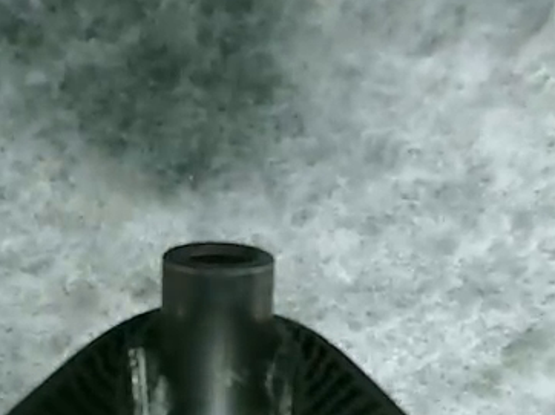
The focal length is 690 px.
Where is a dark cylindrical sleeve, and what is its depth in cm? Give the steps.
Pixel: (216, 348)
Edges: (163, 359), (267, 359)
Span in the image = 267 - 163 = 104 px
Physical span ≈ 1.7 cm
Distance = focal length * physical span / span in the image = 690 * 1.7 / 104 = 11.3 cm
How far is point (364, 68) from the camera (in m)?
0.143
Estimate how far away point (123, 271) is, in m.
0.158
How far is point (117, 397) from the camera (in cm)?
10.3
